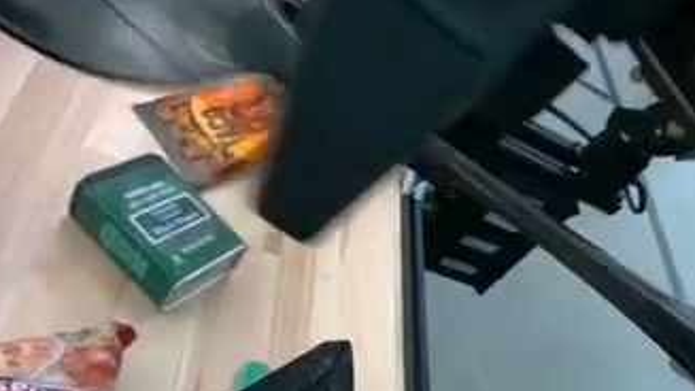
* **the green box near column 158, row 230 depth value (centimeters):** 41.3
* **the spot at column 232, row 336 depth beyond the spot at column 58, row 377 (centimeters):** 10.0
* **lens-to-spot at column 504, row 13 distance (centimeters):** 9.9
